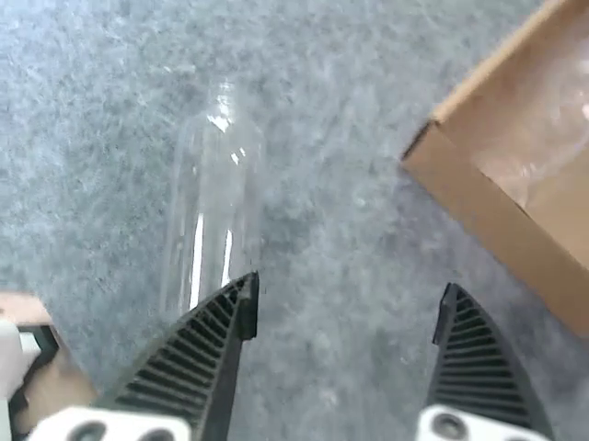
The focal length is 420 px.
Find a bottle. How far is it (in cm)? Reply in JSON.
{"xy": [213, 239], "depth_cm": 22.5}
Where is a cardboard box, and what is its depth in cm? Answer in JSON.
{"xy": [500, 153], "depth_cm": 23.8}
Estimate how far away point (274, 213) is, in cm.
22.7
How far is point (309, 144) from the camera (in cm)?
23.6
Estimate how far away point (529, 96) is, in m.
0.245
